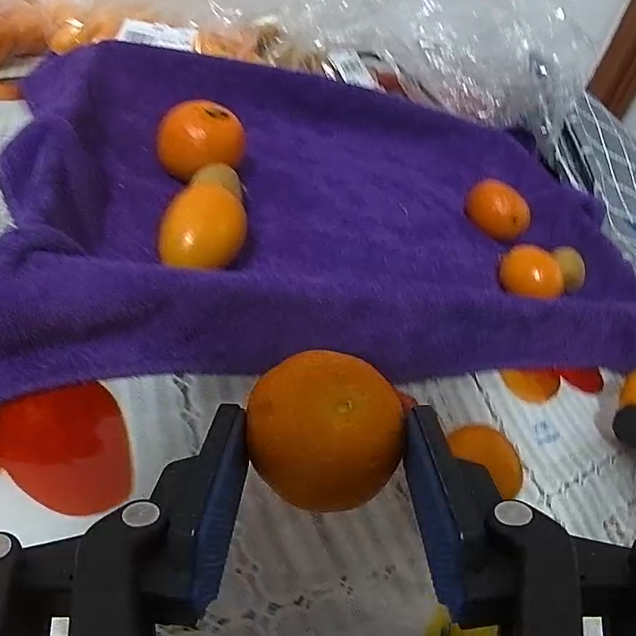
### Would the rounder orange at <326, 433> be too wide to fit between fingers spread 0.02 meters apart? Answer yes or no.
yes

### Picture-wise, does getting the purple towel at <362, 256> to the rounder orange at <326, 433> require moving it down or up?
down

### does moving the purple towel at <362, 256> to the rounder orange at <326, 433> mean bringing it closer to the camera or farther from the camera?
closer

